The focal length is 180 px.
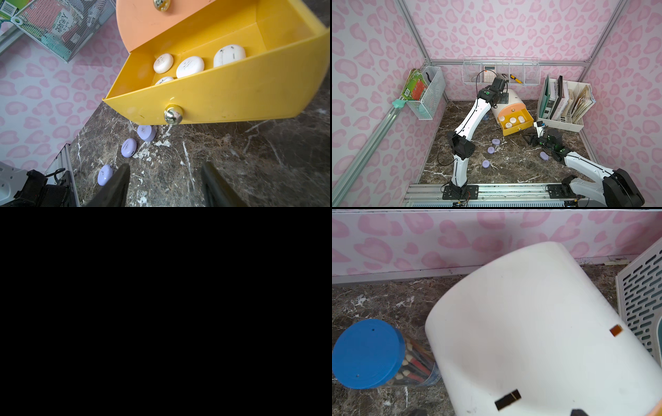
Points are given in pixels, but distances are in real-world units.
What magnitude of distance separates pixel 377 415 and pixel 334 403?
0.089m

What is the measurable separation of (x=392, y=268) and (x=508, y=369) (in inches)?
16.04

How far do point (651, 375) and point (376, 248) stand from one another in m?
0.471

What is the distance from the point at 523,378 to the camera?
141 millimetres

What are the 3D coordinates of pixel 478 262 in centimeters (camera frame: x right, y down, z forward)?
(-4.4, -11.3, 43.6)

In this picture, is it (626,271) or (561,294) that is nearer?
(561,294)

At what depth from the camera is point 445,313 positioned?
0.591ft

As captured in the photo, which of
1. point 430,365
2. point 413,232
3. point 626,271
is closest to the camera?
point 430,365

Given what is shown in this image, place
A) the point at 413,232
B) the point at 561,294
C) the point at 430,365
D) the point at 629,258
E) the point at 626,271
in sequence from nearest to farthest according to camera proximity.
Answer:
the point at 561,294, the point at 430,365, the point at 413,232, the point at 626,271, the point at 629,258

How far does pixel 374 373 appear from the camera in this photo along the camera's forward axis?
6.96 inches

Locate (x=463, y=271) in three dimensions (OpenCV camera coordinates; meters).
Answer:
(-0.086, -0.096, 0.450)

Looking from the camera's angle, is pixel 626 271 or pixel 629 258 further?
pixel 629 258

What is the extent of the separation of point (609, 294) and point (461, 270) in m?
0.381

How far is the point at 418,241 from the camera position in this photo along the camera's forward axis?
1.198ft

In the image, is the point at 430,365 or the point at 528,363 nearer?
the point at 528,363

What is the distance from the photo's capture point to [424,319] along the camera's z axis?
409mm

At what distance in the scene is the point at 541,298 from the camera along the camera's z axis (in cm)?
16.4

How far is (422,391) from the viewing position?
357 millimetres

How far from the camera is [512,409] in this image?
5.37 inches

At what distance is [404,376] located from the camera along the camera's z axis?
21.6 centimetres

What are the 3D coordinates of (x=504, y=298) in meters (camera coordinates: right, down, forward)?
(0.007, -0.012, 0.166)

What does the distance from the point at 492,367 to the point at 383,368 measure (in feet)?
0.376

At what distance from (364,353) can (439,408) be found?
0.218 metres
